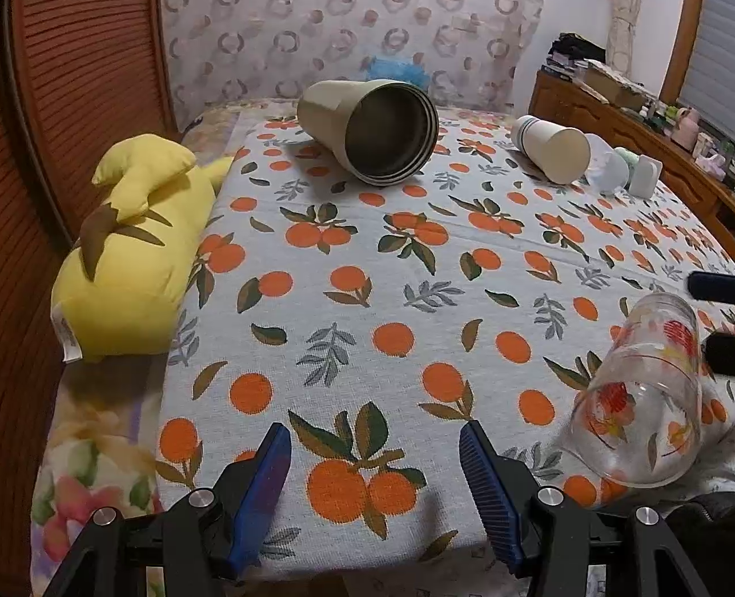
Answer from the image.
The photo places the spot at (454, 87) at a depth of 1926 mm.
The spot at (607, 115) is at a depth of 1365 mm.
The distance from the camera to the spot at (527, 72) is 1872 mm.
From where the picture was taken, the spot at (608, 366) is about 128 mm away.
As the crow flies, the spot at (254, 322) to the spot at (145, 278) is 266 mm.
